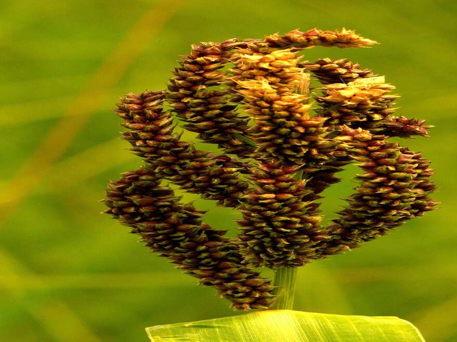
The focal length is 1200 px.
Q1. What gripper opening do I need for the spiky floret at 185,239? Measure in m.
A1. 0.013

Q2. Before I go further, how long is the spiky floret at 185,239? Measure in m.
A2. 0.047

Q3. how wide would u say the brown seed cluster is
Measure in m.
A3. 0.076

